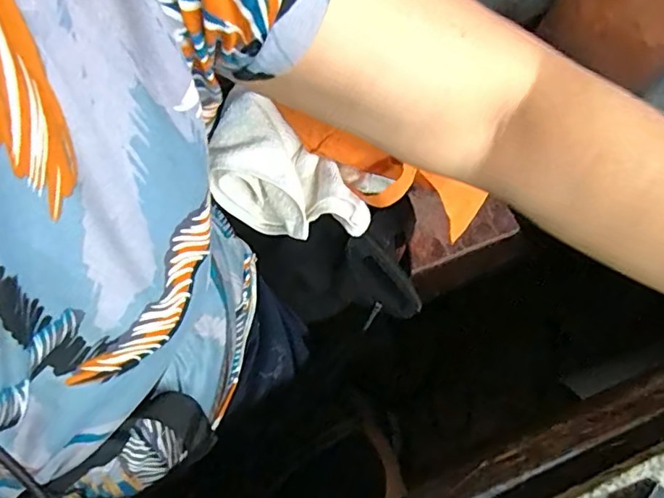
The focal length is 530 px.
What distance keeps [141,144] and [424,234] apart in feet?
1.400

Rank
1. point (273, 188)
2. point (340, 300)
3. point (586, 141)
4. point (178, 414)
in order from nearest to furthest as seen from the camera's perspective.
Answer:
point (586, 141)
point (178, 414)
point (273, 188)
point (340, 300)

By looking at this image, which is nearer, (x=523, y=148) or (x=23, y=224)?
(x=23, y=224)

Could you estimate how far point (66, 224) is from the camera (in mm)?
209

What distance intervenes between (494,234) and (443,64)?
1.309ft

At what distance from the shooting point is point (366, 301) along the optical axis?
51.7 centimetres

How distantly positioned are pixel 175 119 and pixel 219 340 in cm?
24.4

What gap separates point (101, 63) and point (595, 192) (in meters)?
0.240

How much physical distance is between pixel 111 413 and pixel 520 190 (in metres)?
0.270

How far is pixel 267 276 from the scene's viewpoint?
526mm

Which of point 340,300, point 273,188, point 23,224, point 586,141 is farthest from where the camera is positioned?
point 340,300

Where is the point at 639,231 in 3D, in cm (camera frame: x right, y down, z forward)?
(15.5, -0.9, 28.0)

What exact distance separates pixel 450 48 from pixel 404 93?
2.6 cm

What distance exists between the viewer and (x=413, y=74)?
0.762 feet

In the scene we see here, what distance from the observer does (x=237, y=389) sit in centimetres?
46.6

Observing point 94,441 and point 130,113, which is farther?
point 94,441

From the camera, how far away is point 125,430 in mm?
359

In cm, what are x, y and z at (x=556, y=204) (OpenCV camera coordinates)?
(12.0, -2.4, 29.4)

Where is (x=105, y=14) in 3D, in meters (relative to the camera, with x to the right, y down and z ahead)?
(-0.077, -0.080, 0.174)

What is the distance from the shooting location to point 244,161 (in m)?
0.449

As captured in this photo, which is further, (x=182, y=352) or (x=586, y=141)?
(x=182, y=352)

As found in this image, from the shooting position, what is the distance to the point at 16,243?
0.195 metres

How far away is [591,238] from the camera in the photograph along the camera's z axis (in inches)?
11.75
